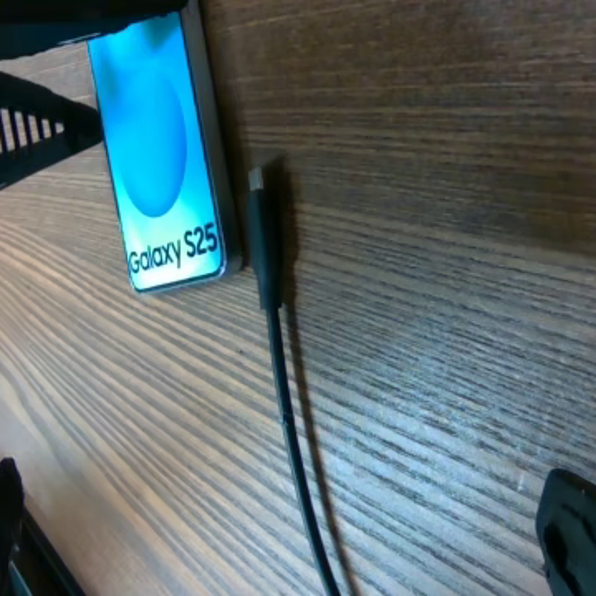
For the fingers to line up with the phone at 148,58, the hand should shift 44 mm left.
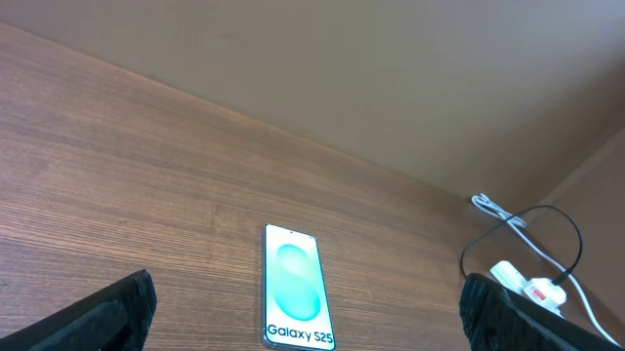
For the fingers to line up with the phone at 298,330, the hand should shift 12 mm left.
